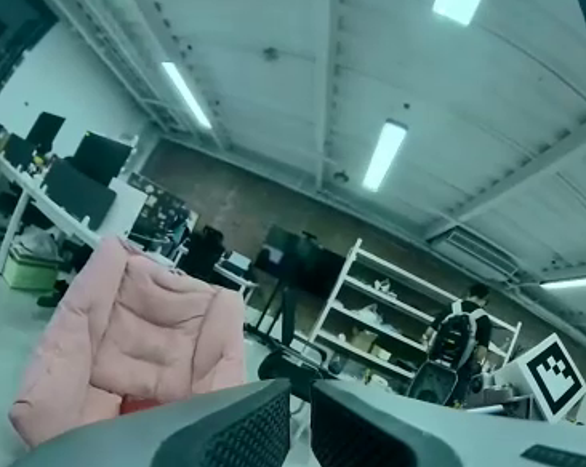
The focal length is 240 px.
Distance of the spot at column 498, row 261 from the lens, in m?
2.8 m
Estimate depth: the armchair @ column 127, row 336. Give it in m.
0.7 m
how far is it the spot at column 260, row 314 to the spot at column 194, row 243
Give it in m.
1.4 m
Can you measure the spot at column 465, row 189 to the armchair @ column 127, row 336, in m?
3.2 m
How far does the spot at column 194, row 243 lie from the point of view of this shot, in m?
2.9 m
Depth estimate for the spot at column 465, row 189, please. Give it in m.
2.4 m
